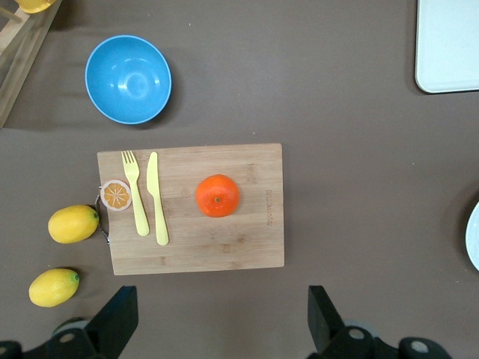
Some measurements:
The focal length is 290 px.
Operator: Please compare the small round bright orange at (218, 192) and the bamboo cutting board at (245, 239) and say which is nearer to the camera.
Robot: small round bright orange
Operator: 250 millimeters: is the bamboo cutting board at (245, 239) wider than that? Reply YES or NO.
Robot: YES
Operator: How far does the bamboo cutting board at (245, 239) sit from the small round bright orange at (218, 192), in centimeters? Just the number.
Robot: 12.6
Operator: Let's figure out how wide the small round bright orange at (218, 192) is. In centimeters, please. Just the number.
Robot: 7.3
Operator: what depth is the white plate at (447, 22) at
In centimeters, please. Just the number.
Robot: 50.2
